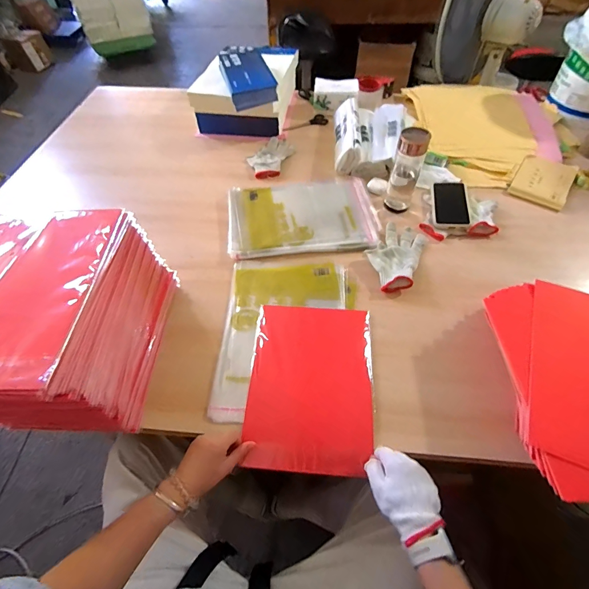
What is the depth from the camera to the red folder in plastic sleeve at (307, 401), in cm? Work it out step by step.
Edges: (307, 307), (307, 474)
True size parallel to the image plane: about 29.4 cm
Size in pixels = 474 - 307 = 167 px
Focal length: about 330 px
Depth = focal length * true size / size in pixels = 330 * 29.4 / 167 = 58.1 cm
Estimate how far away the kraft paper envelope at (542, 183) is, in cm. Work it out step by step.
Edges: (516, 171), (570, 191)
True size parallel to the image plane: about 15.3 cm
Size in pixels = sqrt((570 - 516)^2 + (191 - 171)^2) = 58 px
Depth = focal length * true size / size in pixels = 330 * 15.3 / 58 = 87.1 cm
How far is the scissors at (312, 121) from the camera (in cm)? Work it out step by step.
Edges: (282, 129), (328, 122)
True size parallel to the image plane: about 15.2 cm
Size in pixels = sqrt((328 - 282)^2 + (129 - 122)^2) = 47 px
Depth = focal length * true size / size in pixels = 330 * 15.2 / 47 = 106.7 cm
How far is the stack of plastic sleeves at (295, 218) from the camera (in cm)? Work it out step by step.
Edges: (228, 225), (376, 212)
True size parallel to the image plane: about 37.2 cm
Size in pixels = sqrt((376 - 228)^2 + (225 - 212)^2) = 149 px
Depth = focal length * true size / size in pixels = 330 * 37.2 / 149 = 82.4 cm
